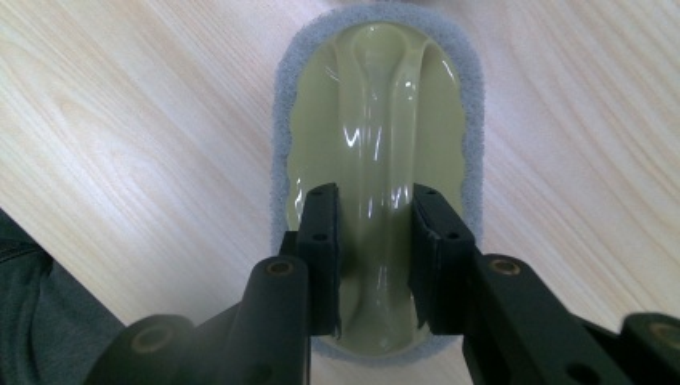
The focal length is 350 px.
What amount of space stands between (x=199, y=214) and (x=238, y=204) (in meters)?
0.022

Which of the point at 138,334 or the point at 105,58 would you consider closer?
the point at 138,334

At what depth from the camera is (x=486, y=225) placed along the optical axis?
7.21 inches

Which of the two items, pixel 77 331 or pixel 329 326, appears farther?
pixel 77 331

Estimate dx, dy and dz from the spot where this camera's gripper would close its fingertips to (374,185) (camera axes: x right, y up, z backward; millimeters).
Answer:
(0, 8, 25)

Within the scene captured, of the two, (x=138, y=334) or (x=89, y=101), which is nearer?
(x=138, y=334)

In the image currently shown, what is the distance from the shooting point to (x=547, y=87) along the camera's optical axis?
6.67 inches

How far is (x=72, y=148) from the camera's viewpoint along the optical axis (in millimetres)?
185

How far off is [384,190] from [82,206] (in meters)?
0.184

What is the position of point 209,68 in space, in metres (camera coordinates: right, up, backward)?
(-0.066, 0.063, -0.175)

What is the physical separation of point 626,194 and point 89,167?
0.925 feet

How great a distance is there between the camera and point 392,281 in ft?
0.293

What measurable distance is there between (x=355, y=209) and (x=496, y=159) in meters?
0.118

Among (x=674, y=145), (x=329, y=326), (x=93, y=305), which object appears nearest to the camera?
(x=329, y=326)

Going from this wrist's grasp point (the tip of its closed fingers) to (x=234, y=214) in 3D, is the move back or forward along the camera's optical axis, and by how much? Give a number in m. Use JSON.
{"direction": "forward", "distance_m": 0.076}

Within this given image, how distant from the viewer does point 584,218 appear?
0.591ft

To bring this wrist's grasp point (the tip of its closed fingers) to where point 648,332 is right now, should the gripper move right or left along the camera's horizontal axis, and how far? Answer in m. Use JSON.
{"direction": "right", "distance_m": 0.041}

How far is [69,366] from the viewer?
29.1 cm

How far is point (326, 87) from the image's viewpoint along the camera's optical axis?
0.325ft

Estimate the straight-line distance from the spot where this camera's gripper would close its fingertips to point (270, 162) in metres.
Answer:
0.086

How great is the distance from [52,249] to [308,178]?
0.180 m

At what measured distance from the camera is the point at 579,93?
0.169 meters

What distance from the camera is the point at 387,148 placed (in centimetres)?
8.7

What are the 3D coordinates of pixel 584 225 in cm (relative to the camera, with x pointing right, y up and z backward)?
(12.8, -1.7, -18.1)

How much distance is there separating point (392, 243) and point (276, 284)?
3.5 centimetres

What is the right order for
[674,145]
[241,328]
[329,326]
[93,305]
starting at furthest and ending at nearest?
[93,305]
[674,145]
[329,326]
[241,328]

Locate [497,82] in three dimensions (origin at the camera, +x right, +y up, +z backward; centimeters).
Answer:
(7.8, 5.4, -17.0)
